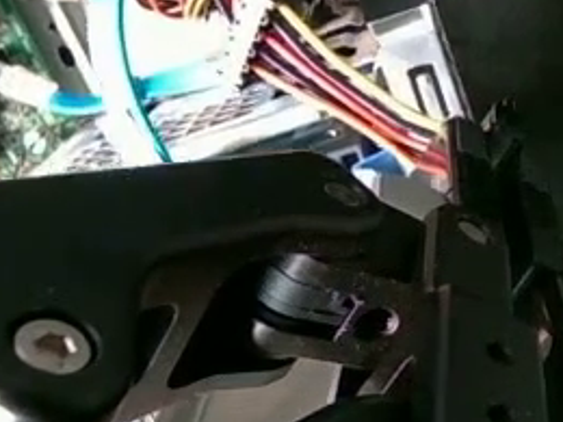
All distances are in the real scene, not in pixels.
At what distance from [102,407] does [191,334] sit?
3.0 cm

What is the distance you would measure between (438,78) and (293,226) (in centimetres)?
7.2

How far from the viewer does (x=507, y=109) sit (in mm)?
163

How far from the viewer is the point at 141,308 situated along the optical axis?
9.1 centimetres

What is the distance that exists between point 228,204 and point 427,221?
0.034 meters

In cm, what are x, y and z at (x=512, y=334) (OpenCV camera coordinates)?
(2.7, 1.4, 9.6)

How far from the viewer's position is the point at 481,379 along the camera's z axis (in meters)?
0.087

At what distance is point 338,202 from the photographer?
0.116 metres

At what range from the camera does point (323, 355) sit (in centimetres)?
11.5

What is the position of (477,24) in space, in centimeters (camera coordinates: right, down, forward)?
(3.7, -3.5, 15.8)

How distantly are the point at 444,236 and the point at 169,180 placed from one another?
3.9cm

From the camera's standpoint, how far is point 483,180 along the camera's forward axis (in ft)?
0.454

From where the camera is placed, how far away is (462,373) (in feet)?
0.283

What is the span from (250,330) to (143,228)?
0.026 metres

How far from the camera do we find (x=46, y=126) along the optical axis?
355mm

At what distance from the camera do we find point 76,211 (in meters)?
0.095

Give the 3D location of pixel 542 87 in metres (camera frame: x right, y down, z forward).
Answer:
(0.050, -0.024, 0.160)
